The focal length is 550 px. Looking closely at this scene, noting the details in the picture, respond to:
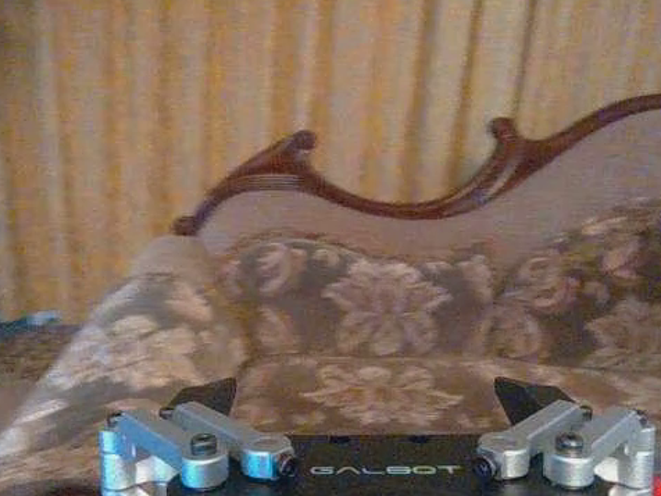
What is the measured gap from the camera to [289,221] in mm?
1445

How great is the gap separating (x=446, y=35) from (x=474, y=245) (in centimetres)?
84.6

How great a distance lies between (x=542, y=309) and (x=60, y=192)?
1644mm

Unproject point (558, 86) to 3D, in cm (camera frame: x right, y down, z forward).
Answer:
(86.1, -60.6, 204.8)

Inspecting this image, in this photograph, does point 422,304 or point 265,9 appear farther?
point 265,9

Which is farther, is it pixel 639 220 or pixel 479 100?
pixel 479 100

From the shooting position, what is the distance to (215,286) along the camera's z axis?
4.168 ft

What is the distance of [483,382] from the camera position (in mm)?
1217

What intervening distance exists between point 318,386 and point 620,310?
78.3 cm

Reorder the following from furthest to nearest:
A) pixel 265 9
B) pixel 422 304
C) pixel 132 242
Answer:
pixel 132 242 → pixel 265 9 → pixel 422 304

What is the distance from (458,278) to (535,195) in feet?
1.25

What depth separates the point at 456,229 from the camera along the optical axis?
60.43 inches

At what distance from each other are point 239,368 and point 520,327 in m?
0.70

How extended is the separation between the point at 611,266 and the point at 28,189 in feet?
6.23

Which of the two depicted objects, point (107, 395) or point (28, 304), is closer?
point (107, 395)

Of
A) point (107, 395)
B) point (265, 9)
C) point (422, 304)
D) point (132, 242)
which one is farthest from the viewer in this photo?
point (132, 242)

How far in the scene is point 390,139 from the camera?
2029 millimetres

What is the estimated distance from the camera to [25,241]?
2.01m

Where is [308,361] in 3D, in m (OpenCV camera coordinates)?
(-0.048, 0.261, 1.245)

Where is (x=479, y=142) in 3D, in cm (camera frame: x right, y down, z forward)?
(54.4, -38.3, 198.6)

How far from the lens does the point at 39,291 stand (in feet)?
6.80

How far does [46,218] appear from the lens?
1987mm

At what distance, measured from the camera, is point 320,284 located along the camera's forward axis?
4.222 feet
